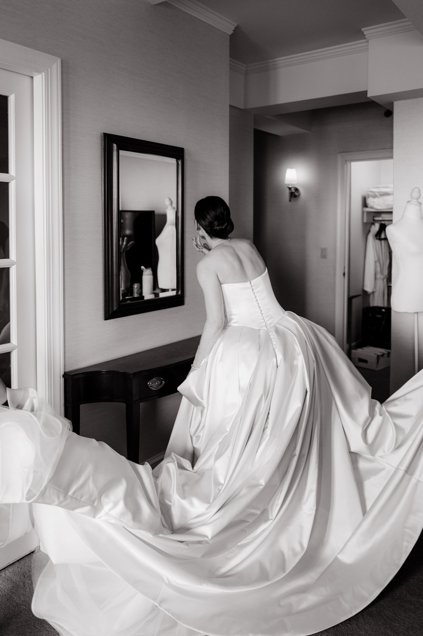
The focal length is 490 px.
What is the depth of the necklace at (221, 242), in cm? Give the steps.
Endpoints: (213, 247), (231, 239)
True size ≈ 9.6 cm
Size in pixels = √((231 - 213)² + (247 - 239)²) = 20 px
Distance from the camera = focal length · true size / size in pixels = 490 · 9.6 / 20 = 235.2 cm
